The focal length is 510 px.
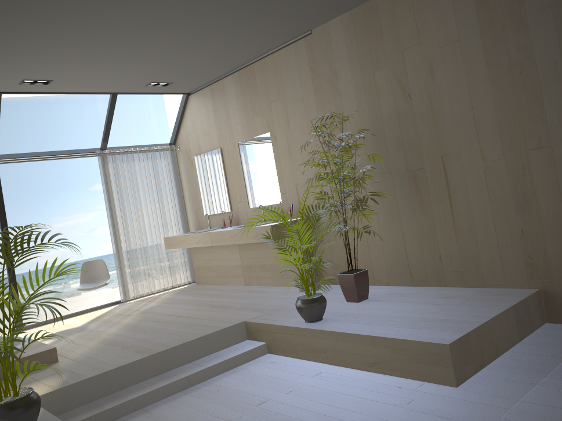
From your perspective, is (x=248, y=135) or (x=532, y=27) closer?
(x=532, y=27)

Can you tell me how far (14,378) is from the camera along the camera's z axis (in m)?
2.82

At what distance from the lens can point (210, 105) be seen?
22.8ft

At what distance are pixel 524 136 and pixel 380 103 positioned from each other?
1.39 metres

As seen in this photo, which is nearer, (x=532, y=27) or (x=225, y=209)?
(x=532, y=27)

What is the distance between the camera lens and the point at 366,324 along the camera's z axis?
154 inches

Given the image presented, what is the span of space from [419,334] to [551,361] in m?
0.82

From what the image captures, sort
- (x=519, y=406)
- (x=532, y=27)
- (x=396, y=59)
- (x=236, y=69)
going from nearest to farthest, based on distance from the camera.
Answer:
(x=519, y=406)
(x=532, y=27)
(x=396, y=59)
(x=236, y=69)

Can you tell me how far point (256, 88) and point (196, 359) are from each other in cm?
332

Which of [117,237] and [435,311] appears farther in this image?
[117,237]

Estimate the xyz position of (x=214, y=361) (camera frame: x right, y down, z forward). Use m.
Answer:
(-0.54, 1.22, 4.25)

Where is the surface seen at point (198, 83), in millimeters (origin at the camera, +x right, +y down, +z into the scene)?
(-1119, -1712, 6829)

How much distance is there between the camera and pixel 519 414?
2709mm

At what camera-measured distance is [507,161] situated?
4.07 meters

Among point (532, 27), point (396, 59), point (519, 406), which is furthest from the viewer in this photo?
point (396, 59)

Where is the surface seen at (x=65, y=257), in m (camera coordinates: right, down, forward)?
(-6.75, 1.48, 16.18)

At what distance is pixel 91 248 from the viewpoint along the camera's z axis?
16.6 meters

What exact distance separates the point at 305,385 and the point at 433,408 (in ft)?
3.17

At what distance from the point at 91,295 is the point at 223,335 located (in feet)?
43.4

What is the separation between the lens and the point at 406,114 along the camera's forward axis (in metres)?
4.69

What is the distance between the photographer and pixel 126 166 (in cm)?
716

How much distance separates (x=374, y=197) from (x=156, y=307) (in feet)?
9.79

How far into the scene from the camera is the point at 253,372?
409 centimetres
